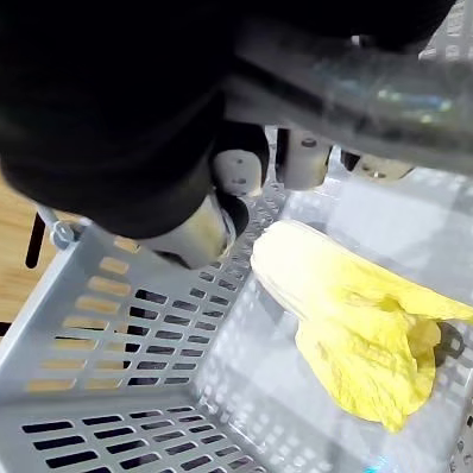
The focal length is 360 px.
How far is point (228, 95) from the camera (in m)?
0.068
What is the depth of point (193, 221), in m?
0.081
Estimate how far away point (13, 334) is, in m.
0.214
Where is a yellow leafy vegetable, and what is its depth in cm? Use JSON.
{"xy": [349, 336], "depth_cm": 26.4}
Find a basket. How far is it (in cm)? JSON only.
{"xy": [136, 365], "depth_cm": 28.5}
